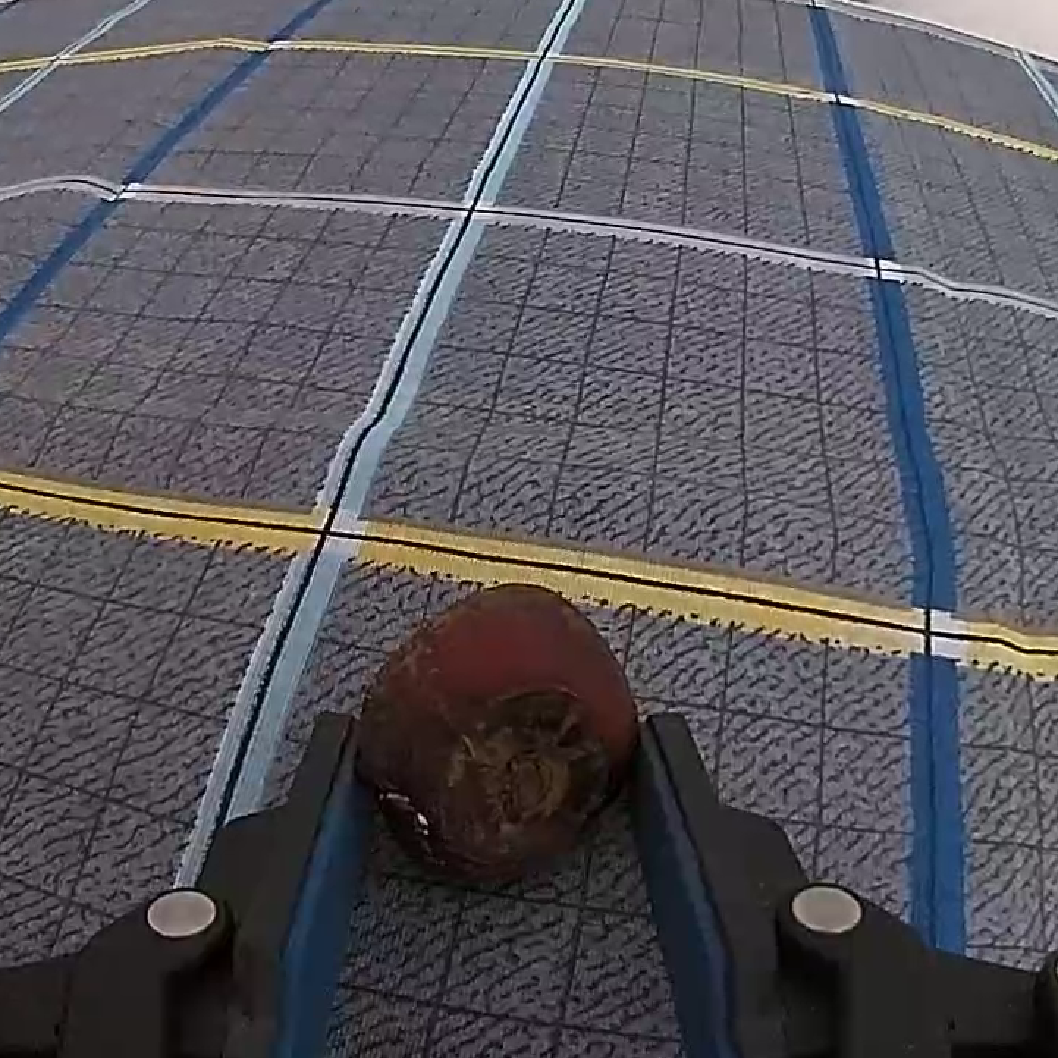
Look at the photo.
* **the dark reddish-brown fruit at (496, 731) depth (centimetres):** 10
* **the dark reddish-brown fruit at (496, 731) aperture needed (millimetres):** 34
